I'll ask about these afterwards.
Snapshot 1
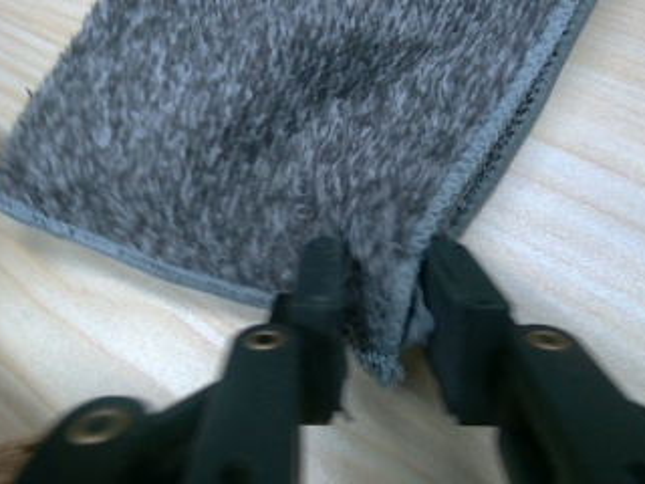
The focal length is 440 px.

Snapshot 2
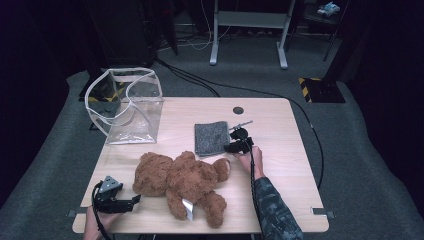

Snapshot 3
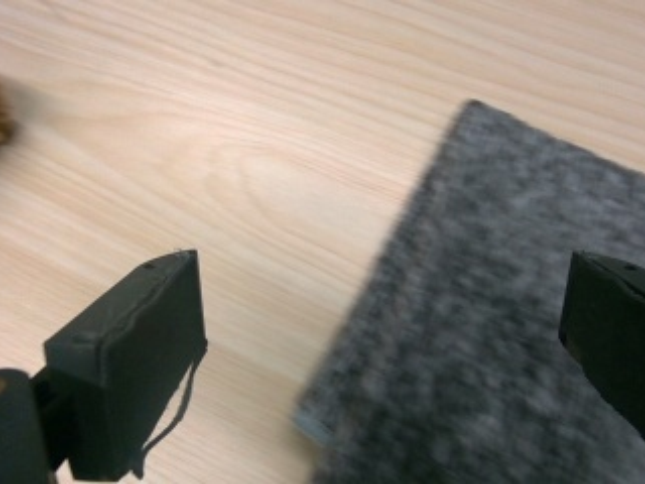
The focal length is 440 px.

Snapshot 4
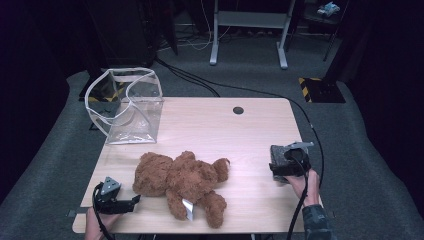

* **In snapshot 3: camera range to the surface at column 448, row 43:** 8.1 inches
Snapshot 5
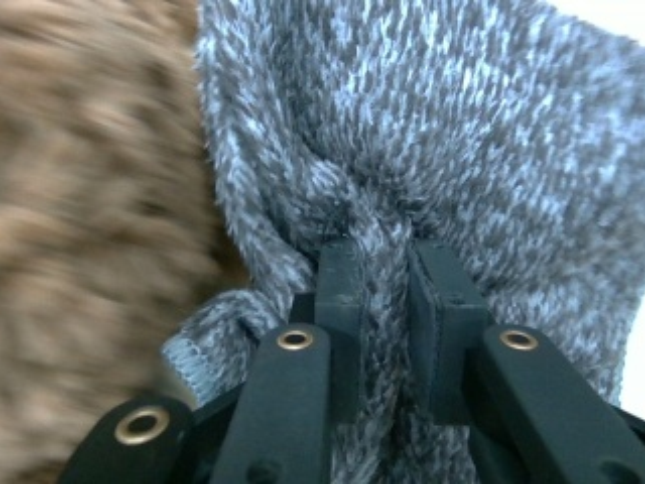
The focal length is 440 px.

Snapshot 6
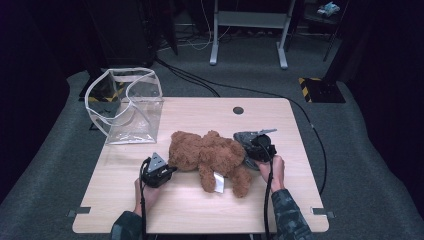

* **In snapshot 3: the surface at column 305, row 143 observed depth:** 7.3 inches
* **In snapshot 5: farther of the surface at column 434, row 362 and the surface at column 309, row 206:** the surface at column 309, row 206
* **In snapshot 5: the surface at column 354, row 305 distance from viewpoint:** 3.2 inches
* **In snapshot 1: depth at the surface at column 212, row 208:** 4.2 inches
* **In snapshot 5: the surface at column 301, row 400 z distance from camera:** 2.4 inches
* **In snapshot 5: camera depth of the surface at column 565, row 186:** 5.3 inches
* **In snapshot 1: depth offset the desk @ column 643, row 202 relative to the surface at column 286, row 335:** 1.6 inches
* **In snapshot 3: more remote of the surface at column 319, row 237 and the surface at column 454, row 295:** the surface at column 319, row 237
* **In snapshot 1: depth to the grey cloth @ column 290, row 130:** 4.4 inches
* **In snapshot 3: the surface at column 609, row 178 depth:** 6.0 inches
